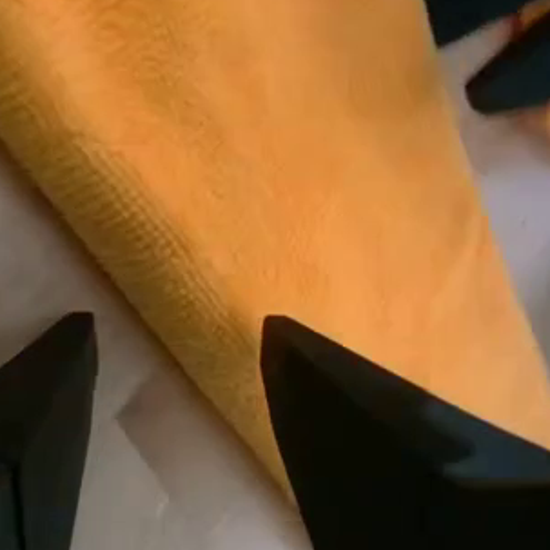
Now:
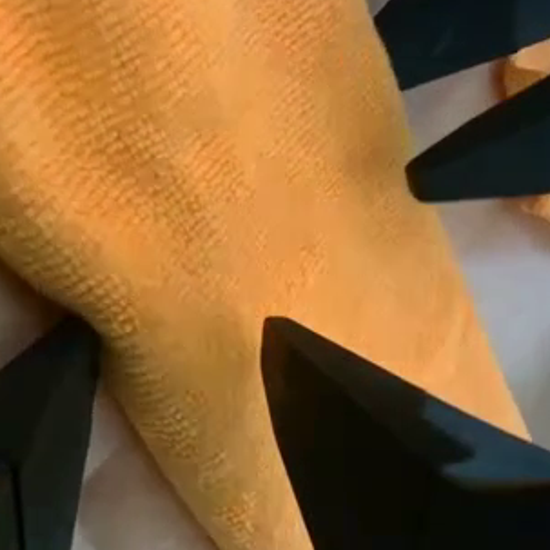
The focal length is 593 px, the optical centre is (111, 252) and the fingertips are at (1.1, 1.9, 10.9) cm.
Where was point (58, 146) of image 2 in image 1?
[101, 77]
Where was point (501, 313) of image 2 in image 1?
[509, 229]
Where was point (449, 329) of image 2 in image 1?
[466, 243]
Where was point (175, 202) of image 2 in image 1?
[205, 129]
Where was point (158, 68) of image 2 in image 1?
out of view
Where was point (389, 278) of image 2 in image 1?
[408, 200]
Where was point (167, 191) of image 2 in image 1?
[198, 119]
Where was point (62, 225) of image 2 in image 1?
[106, 154]
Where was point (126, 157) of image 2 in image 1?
[161, 87]
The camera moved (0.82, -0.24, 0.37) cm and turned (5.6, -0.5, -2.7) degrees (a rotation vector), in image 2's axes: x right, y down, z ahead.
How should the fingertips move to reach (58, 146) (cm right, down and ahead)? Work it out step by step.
Match in image 1: (101, 77)
Lens distortion: small
With the camera's turn undone = (101, 77) rotated by (-5.6, 0.5, 2.7) degrees = (113, 138)
Shift in x = 113 - 58 = 55 px
Pixels from centre = 113 - 111 = 2 px
Depth = (focal length * move right - pixels from centre * move ahead) / shift = (593 * 0.82 - 2 * 0.37) / 55 = (486.26 - 0.74) / 55 = 485.52 / 55 = 8.8 cm
Right of the camera = (x - centre x) * depth / focal length = (58 - 111) * 8.8 / 593 = -0.8 cm
Down from the camera = (y - centre y) * depth / focal length = (146 - 252) * 8.8 / 593 = -1.6 cm
From the fingertips = (right, down, depth) - fingertips = (-0.8, -1.6, 8.8) - (1.1, 1.9, 10.9) = (-1.9, -3.5, -2.1) cm
Between the fingers? no
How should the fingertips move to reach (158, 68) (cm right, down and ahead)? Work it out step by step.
Match in image 1: out of view, so can't triangulate
Depth: about 9.7 cm
Right of the camera = (x - centre x) * depth / focal length = (158 - 111) * 9.7 / 593 = 0.8 cm
Down from the camera = (y - centre y) * depth / focal length = (68 - 252) * 9.7 / 593 = -3.0 cm
From the fingertips = (right, down, depth) - fingertips = (0.8, -3.0, 9.7) - (1.1, 1.9, 10.9) = (-0.3, -4.9, -1.2) cm
Between the fingers? no
